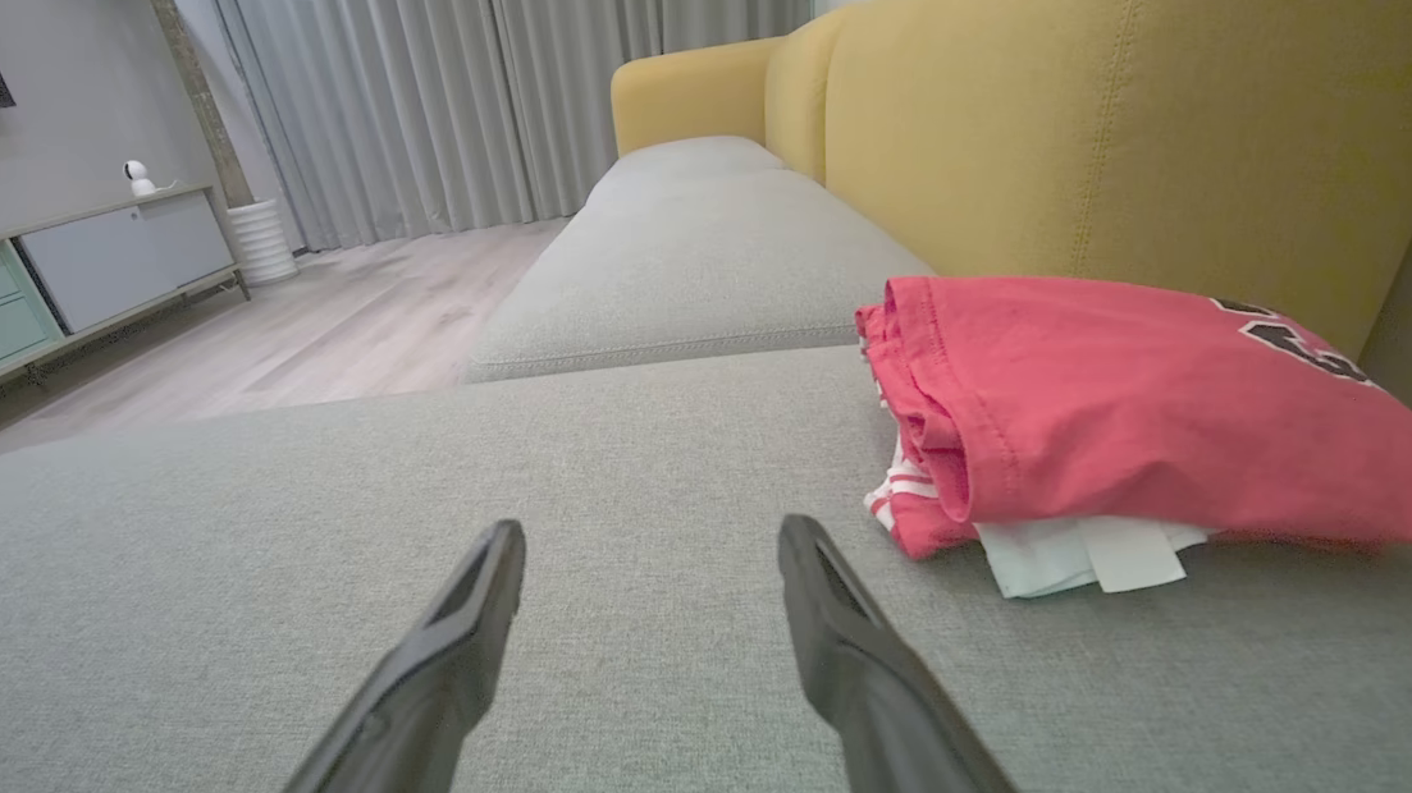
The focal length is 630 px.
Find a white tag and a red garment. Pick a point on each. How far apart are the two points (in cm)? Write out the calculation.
White tag: at (1128, 542), depth ≈ 21.3 cm
Red garment: at (1093, 399), depth ≈ 22.4 cm
Offset across the image ≈ 5.1 cm
Depth offset = 22.4 − 21.3 = 1.1 cm
Total distance = √(offset across the image² + depth offset²) = √(5.1² + 1.1²) = 5.2 cm
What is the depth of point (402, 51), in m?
3.29
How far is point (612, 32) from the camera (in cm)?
320.5
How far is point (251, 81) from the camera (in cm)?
340.0
